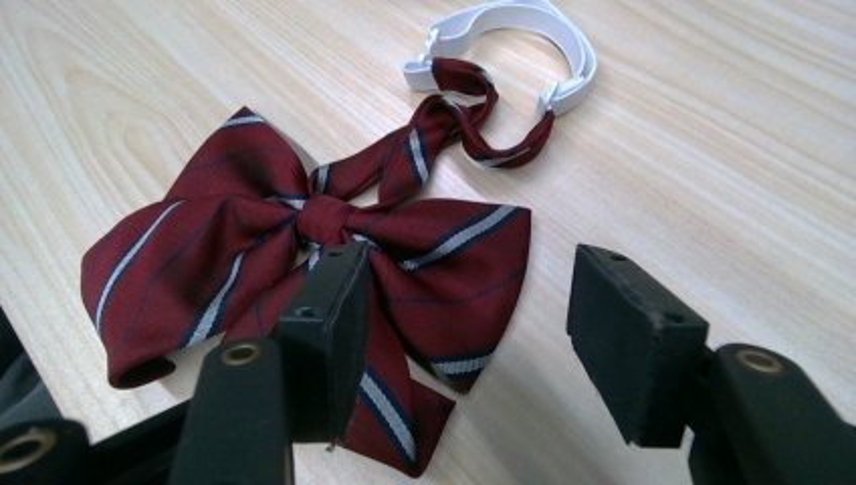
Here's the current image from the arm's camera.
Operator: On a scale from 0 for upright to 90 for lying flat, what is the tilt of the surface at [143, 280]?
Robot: about 83 deg
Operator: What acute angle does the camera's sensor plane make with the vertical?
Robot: about 67 deg
